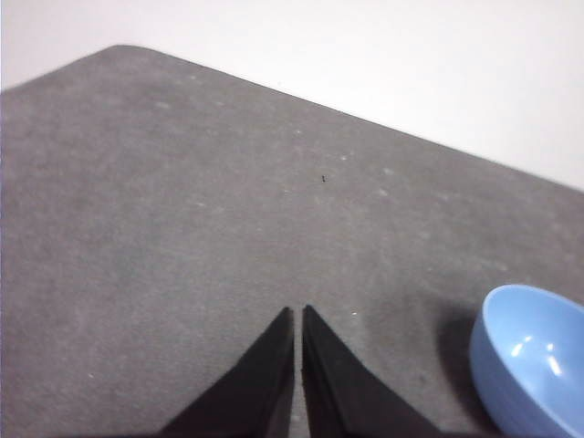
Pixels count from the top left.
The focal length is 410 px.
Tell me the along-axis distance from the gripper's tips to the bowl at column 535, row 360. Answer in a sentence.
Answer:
The approach depth from the fingertips to the bowl at column 535, row 360 is about 146 millimetres.
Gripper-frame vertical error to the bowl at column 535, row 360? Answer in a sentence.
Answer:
The up/down offset of the bowl at column 535, row 360 from the tool axis, in the tool frame, is 134 millimetres down.
